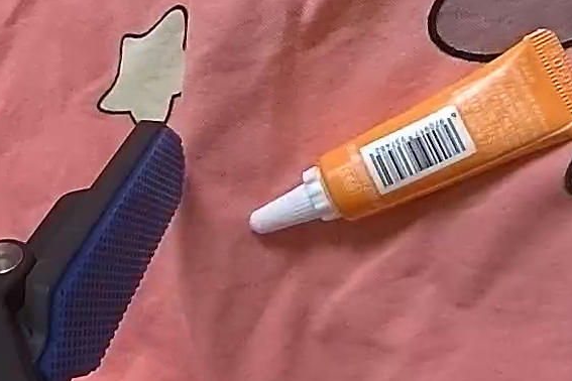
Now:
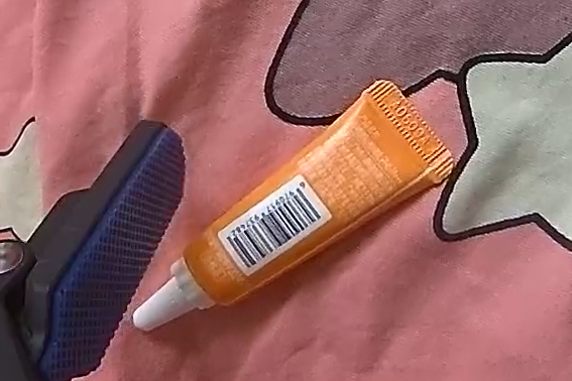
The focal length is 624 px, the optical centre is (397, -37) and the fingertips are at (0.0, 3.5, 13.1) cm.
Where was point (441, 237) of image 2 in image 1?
[568, 188]
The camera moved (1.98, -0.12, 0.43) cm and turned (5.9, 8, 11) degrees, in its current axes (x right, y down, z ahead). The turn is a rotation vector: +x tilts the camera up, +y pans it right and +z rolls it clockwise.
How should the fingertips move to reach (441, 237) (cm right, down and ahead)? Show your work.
Match in image 1: (568, 188)
Lens distortion: too large to triangulate
Depth ~ 11.5 cm
Right of the camera ~ 0.9 cm
Down from the camera ~ 5.4 cm
From the fingertips = (right, down, depth) - fingertips = (0.9, 5.4, 11.5) - (0.0, 3.5, 13.1) = (0.9, 1.9, -1.6) cm
Between the fingers? maybe
